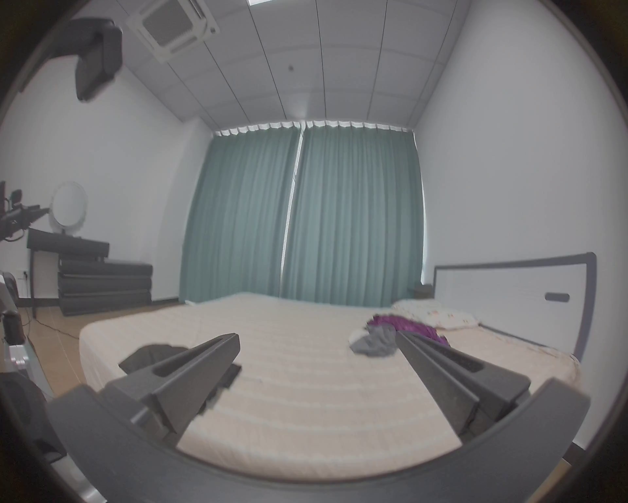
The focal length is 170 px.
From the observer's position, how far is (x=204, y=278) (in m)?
2.107

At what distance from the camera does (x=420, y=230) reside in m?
1.844

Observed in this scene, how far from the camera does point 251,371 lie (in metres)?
0.438

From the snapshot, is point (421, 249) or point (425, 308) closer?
point (425, 308)

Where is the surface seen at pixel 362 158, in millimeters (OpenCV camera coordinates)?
(647, -1236, 2011)

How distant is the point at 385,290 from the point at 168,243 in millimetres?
2887

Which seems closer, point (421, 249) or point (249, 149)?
point (421, 249)

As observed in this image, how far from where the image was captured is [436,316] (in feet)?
2.975

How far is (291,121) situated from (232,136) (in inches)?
40.81

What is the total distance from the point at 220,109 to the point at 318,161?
173.0 cm

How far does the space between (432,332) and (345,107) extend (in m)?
2.624

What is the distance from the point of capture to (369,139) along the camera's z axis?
203.5cm

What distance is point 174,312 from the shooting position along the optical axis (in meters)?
0.743

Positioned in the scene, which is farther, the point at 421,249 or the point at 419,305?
the point at 421,249

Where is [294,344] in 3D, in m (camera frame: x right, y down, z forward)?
(-0.084, 0.398, 0.674)

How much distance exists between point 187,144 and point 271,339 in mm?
2870

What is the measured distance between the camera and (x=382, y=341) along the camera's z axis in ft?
2.025

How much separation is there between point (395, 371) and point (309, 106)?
2805mm

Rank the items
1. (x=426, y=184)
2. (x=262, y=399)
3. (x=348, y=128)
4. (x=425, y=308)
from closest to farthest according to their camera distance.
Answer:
(x=262, y=399), (x=425, y=308), (x=426, y=184), (x=348, y=128)

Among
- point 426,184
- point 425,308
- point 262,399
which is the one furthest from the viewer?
point 426,184

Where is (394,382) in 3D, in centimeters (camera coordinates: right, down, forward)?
(25.1, 40.3, 41.2)

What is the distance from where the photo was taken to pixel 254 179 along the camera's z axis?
7.059ft

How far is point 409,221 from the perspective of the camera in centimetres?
187.6
